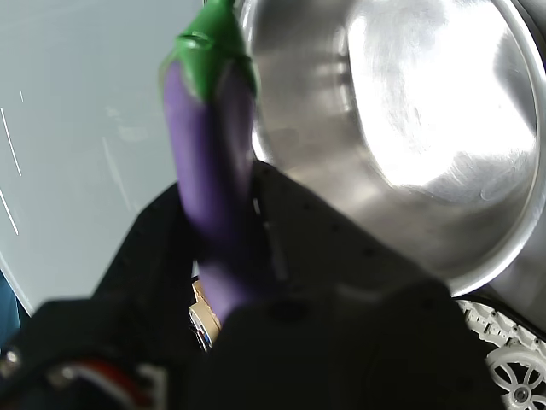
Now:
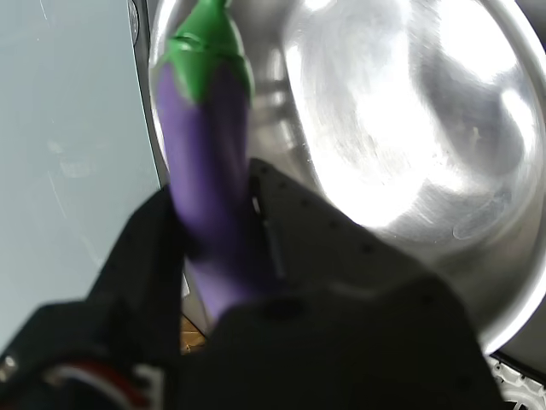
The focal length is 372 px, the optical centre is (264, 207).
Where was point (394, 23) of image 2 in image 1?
[438, 17]
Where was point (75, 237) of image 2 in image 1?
[133, 191]
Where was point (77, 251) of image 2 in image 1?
[133, 205]
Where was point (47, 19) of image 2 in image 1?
out of view
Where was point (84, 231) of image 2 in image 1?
[143, 187]
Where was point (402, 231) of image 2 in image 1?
[438, 192]
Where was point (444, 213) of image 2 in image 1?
[473, 176]
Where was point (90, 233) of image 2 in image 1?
[149, 189]
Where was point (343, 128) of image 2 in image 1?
[393, 100]
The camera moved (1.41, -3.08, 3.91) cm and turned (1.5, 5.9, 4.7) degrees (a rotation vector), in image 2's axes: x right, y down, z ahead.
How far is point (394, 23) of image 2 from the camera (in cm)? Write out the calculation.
Same point in image 1: (438, 17)
Lens distortion: too large to triangulate
Depth ≈ 17.9 cm
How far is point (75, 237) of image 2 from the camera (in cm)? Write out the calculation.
Same point in image 1: (133, 191)
Lens distortion: too large to triangulate
Depth ≈ 41.7 cm
